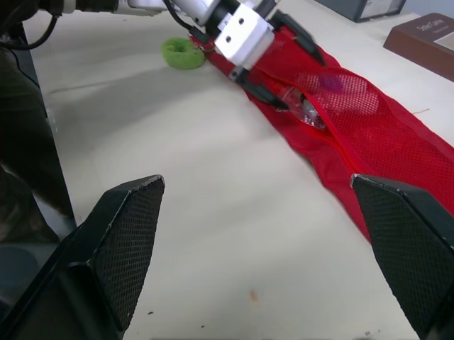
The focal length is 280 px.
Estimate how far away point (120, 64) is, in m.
0.40
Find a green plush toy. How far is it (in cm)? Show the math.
Location: (180, 52)
Edges: (162, 53), (203, 53)
Size in the image = 203 − 162 = 41 px
True size ≈ 6.0 cm
Distance from the camera = focal length × true size ÷ size in the image = 280 × 6.0 ÷ 41 = 41.0 cm
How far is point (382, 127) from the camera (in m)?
0.33
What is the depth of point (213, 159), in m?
0.29
